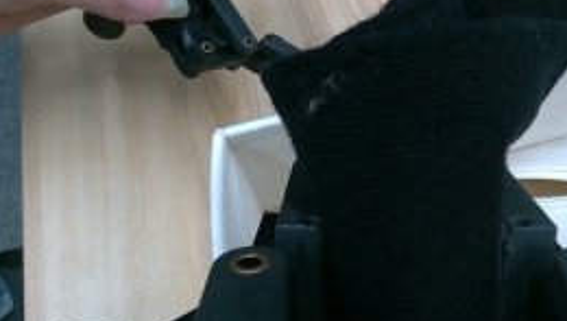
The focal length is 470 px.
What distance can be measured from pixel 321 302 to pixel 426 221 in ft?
0.084

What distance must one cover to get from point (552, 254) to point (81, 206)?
26.7cm

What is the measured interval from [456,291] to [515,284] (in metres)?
0.012

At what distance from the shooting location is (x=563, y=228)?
0.227 meters

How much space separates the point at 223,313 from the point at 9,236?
41.25 inches

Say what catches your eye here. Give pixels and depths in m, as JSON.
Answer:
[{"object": "black knitted cloth", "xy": [426, 167], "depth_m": 0.067}]

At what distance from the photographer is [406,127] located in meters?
0.065

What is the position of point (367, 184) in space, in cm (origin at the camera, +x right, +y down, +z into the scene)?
(1.3, 0.4, 7.0)

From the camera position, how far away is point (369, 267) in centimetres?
7.4

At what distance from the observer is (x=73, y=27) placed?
34.8 cm

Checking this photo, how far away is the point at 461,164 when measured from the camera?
0.219 feet

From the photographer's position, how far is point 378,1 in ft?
1.086

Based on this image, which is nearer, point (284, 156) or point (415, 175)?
point (415, 175)

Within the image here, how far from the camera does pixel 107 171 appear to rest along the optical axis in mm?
296

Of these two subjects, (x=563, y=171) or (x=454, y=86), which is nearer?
(x=454, y=86)

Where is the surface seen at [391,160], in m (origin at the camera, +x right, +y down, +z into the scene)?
(0.016, 0.000, 0.067)

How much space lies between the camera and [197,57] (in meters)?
0.219

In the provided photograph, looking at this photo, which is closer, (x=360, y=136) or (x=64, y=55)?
(x=360, y=136)
